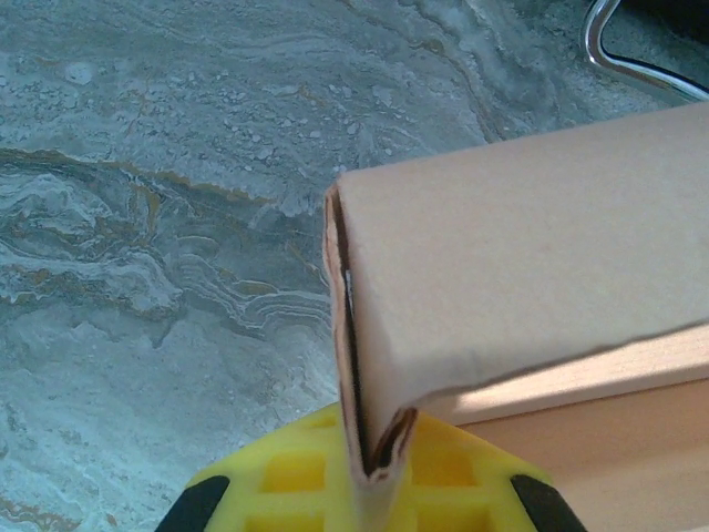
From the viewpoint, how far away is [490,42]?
7.77 inches

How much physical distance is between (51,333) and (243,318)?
7.1 centimetres

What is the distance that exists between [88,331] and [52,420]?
34mm

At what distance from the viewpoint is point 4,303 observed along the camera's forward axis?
16.1 cm

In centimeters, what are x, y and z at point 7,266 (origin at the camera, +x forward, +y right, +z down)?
(16.3, -13.4, 0.0)

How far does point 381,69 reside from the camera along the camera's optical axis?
0.190 m

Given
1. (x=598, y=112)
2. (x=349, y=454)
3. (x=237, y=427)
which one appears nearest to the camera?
(x=349, y=454)

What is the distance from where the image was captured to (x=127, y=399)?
0.527ft

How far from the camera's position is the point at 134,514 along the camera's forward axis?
0.155 m

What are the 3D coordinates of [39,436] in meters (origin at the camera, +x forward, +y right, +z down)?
(0.156, -0.116, 0.061)

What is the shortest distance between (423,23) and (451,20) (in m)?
0.013

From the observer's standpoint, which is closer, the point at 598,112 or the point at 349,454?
the point at 349,454

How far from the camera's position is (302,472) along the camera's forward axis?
0.232 ft

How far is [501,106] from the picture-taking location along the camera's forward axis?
19.3cm

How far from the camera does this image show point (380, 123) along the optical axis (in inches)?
7.34

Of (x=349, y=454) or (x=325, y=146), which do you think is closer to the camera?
(x=349, y=454)

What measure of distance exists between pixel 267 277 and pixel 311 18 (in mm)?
116
